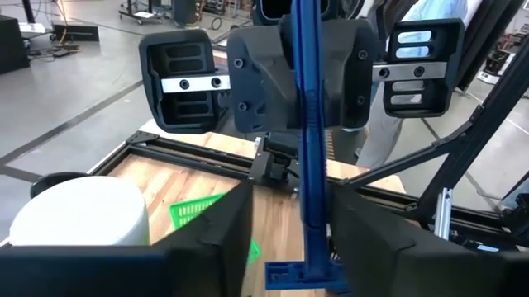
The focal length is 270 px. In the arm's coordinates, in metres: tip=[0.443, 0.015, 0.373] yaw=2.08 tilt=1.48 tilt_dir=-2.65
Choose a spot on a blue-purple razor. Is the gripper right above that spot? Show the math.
Blue-purple razor: at (307, 166)
Where the gripper would land: (290, 197)
Error right in the image ≈ 0.003 m
Error up in the image ≈ -0.001 m
Image right, in the arm's axes = (cos(yaw), sin(yaw)) = (cos(2.08), sin(2.08)) = (-0.487, 0.873)
Image up, in the arm's axes = (-sin(yaw), cos(yaw)) = (-0.873, -0.487)
Move = error right × image right + error up × image up = 0.003 × (-0.487, 0.873) + (-0.001) × (-0.873, -0.487) = (-0.001, 0.003) m
Target = tip + move = (0.443, 0.015) + (-0.001, 0.003) = (0.442, 0.018) m
Length of the move = √((-0.001)² + 0.003²) = 0.003 m
Lined up (within 0.02 m)? 0.003 < 0.02, so yes
